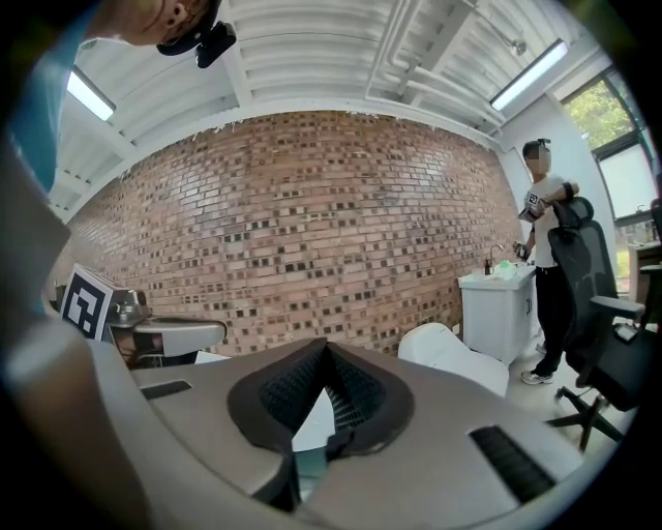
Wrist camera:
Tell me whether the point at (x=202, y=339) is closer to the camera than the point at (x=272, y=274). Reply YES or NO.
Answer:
YES
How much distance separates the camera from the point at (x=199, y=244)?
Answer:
It's roughly 36 inches from the lens.
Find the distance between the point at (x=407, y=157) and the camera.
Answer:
46 inches from the camera.
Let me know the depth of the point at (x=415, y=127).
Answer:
49 inches or so.
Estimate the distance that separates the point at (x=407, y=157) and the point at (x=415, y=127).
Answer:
Straight line: 21 inches.
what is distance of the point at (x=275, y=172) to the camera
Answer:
The camera is 40 inches from the point at (x=275, y=172).
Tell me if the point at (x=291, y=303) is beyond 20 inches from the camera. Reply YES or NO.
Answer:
YES
